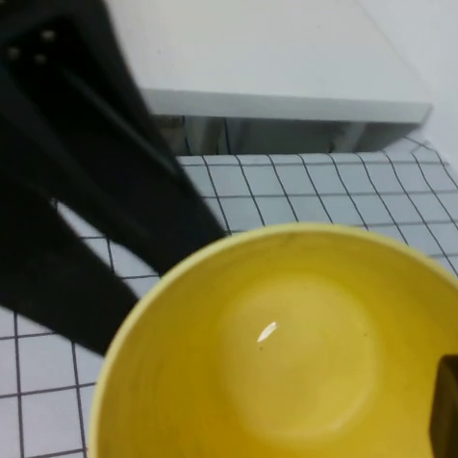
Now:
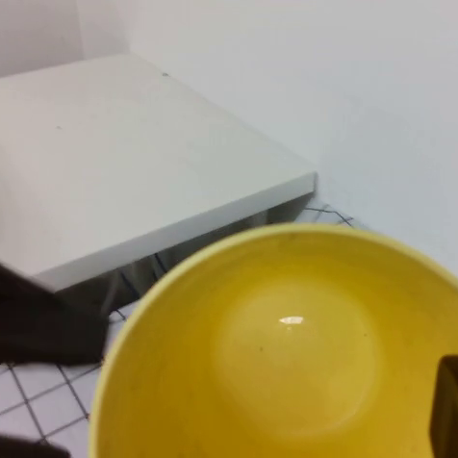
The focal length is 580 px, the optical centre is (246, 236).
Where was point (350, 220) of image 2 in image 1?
[446, 165]
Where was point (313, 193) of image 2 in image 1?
[419, 125]
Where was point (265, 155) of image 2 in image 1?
[390, 67]
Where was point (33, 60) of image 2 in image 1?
out of view
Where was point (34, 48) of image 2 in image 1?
out of view
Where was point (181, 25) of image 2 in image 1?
out of view
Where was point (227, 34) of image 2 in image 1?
out of view
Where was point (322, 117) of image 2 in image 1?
out of view
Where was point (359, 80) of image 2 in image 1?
out of view
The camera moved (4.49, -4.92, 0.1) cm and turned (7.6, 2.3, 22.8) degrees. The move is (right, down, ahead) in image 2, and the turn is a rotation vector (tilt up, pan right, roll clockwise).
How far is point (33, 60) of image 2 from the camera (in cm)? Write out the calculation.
Match in image 1: out of view, so can't triangulate
Depth by eye ≈ 103.9 cm
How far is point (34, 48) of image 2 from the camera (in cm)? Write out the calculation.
Match in image 1: out of view, so can't triangulate
Depth by eye ≈ 102.9 cm
